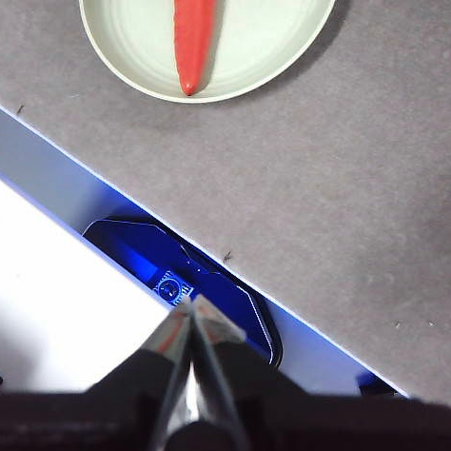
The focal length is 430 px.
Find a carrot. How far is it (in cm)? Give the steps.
Pixel: (195, 14)
Opposite edges: (175, 48), (208, 48)
Size in pixels = 208 - 175 = 33 px
True size ≈ 2.6 cm
Depth = focal length × true size / size in pixels = 430 × 2.6 / 33 = 33.9 cm
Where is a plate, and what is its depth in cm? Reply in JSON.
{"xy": [263, 35], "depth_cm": 33.3}
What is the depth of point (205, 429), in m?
0.064
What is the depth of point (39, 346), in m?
0.354
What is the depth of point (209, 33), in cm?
33.4
